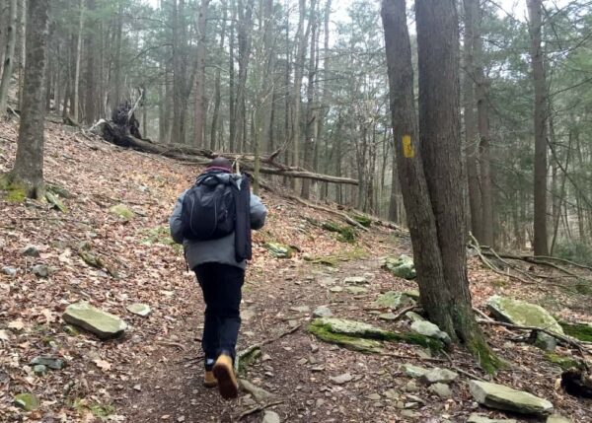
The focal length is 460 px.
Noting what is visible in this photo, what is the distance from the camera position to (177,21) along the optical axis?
21.8m

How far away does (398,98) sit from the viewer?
16.6ft

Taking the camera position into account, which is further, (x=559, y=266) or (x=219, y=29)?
(x=219, y=29)

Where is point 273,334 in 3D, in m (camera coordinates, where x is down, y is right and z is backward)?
(1.37, -0.25, -5.16)

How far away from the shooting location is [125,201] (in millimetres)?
9453

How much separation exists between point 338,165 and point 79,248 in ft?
73.9

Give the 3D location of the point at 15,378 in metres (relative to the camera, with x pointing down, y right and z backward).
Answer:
(1.26, -2.13, -3.52)

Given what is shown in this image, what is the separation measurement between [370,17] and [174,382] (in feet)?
72.1

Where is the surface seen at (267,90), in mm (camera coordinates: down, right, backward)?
(-2961, -686, -11344)

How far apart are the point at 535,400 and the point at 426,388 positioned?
2.89 ft

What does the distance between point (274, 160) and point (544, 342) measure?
11471 mm

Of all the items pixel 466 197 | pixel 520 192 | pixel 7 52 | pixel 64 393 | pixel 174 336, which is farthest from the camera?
pixel 466 197

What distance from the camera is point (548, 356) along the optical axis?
5480 mm

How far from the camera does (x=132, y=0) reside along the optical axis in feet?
79.3

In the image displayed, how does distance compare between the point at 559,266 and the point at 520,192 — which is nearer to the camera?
the point at 559,266

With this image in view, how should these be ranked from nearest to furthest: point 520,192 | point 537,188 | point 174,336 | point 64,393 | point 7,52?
1. point 64,393
2. point 174,336
3. point 7,52
4. point 537,188
5. point 520,192

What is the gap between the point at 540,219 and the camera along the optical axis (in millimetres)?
13078

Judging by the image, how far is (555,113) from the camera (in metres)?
12.2

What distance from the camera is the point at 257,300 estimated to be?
6555 millimetres

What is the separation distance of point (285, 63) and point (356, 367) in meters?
16.1

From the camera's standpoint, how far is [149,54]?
26.2 m

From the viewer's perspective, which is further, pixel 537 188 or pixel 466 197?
pixel 466 197

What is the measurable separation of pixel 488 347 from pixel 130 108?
13.9 meters
